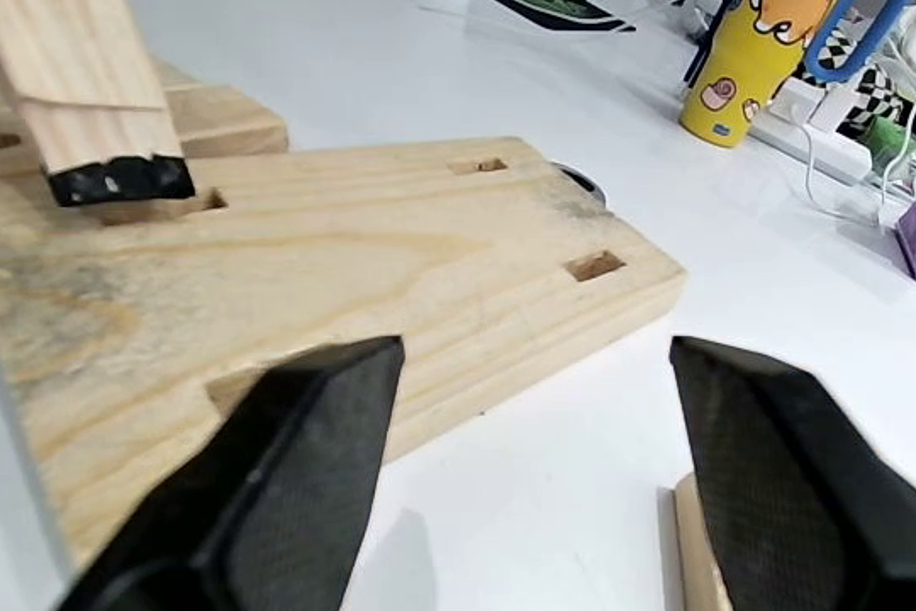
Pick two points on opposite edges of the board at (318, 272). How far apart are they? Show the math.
Actual size: about 23.1 cm
Edge pixels: (7, 378), (577, 185)
Apparent size = sqrt((577 - 7)^2 + (378 - 185)^2) = 602 px
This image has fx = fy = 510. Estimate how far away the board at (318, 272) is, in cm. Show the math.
Depth = focal length * actual size / apparent size = 510 * 23.1 / 602 = 19.6 cm
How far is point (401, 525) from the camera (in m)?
0.14
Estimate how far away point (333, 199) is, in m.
0.20
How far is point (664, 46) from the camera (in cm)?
80.8
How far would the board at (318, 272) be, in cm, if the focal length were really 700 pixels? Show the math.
Depth = focal length * actual size / apparent size = 700 * 23.1 / 602 = 26.9 cm
